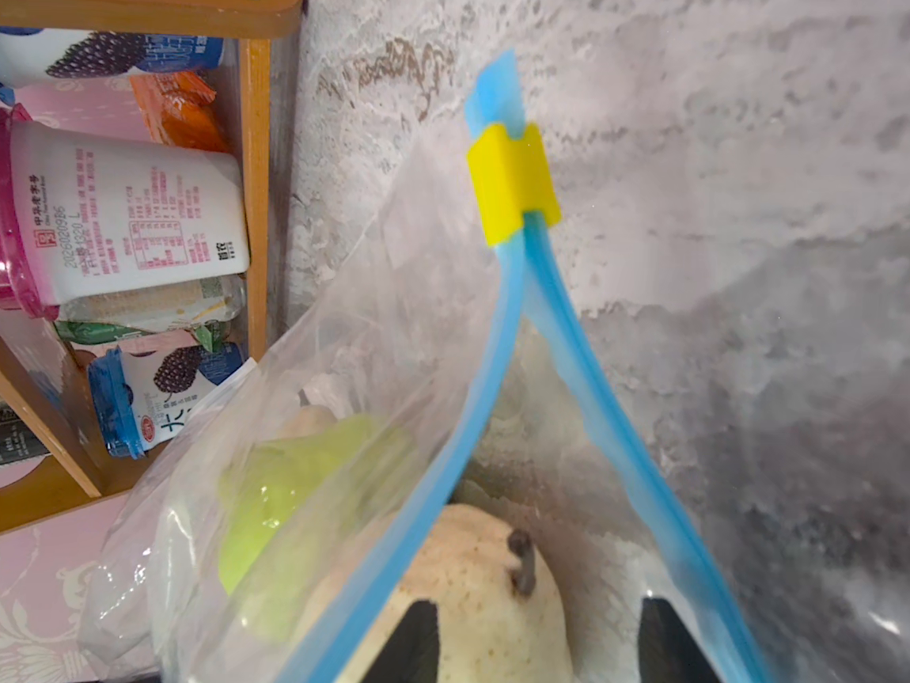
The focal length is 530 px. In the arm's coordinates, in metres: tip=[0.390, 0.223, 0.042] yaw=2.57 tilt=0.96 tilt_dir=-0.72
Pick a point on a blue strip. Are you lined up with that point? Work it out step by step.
Blue strip: at (730, 649)
Going straight down, the gripper lands at: (654, 558)
Error right in the picture ≈ 0.020 m
Error up in the picture ≈ -0.003 m
Picture right, in the arm's axes = (cos(yaw), sin(yaw)) = (cos(2.57), sin(2.57)) = (-0.841, 0.541)
Picture up, in the arm's axes = (-sin(yaw), cos(yaw)) = (-0.541, -0.841)
Move = error right * picture right + error up * picture up = 0.020 * (-0.841, 0.541) + (-0.003) * (-0.541, -0.841) = (-0.015, 0.013) m
Target = tip + move = (0.390, 0.223) + (-0.015, 0.013) = (0.375, 0.236) m
Length of the move = sqrt((-0.015)^2 + 0.013^2) = 0.01985 m
Lined up (within 0.02 m)? 0.01985 < 0.02, so yes
